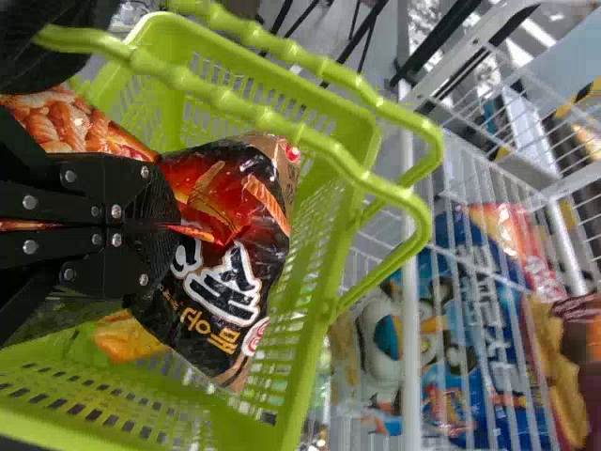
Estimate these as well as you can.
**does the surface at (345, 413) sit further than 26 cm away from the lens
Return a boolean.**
true

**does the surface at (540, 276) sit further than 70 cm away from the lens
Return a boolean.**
false

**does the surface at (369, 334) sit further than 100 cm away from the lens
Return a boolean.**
false

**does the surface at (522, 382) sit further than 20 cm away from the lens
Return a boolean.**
true

